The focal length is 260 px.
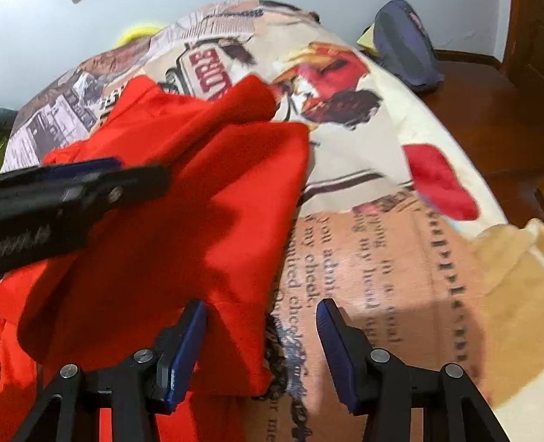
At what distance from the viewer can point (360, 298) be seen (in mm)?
132

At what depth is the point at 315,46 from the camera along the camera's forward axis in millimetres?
302

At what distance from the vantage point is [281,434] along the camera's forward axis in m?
0.108

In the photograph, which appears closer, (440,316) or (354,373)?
(354,373)

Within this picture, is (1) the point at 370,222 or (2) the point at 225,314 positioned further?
(1) the point at 370,222

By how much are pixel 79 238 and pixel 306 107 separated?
26.9cm

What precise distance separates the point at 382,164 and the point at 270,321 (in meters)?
0.168

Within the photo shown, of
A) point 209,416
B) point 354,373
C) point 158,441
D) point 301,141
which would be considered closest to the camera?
point 158,441

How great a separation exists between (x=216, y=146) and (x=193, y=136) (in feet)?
0.050

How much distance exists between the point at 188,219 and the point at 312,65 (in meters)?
0.263

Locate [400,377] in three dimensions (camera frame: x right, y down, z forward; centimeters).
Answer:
(3.9, 4.5, 6.0)

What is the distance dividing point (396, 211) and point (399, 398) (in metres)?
0.128

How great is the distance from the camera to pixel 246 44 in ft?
1.005

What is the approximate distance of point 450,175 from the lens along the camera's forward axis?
0.674 ft

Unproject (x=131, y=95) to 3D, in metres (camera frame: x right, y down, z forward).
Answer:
(-0.177, -0.167, 0.271)

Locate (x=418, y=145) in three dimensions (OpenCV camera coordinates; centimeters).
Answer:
(14.7, -7.8, 22.3)

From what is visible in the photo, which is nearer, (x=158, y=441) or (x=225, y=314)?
(x=158, y=441)

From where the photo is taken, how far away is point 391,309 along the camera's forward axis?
123mm

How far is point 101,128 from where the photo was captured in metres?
0.263

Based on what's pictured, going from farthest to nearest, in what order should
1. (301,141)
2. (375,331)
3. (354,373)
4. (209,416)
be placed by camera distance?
(301,141)
(375,331)
(209,416)
(354,373)

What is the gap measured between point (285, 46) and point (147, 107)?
201 millimetres

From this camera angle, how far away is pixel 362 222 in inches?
6.15

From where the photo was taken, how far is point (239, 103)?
156 mm
